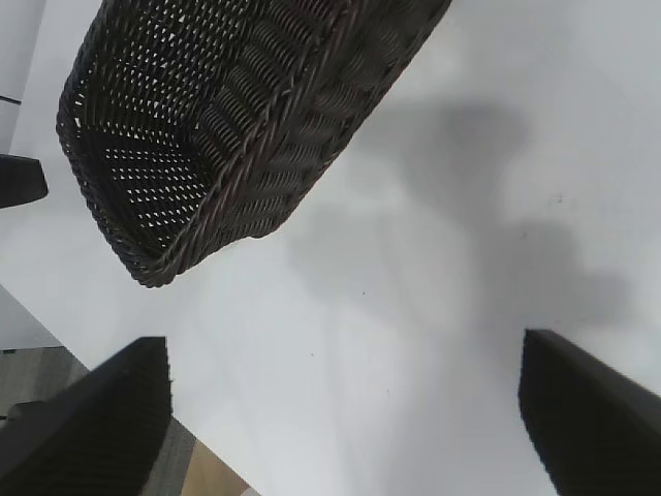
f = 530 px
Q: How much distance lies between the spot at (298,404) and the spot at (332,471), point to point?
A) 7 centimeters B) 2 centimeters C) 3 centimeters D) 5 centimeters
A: D
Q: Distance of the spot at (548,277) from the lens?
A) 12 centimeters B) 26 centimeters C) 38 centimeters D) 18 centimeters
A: B
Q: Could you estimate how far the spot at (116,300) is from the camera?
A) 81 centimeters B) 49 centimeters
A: B
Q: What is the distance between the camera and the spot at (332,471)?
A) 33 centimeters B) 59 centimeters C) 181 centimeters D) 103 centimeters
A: A
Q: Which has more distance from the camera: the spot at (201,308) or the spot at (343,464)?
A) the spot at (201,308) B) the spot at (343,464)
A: A
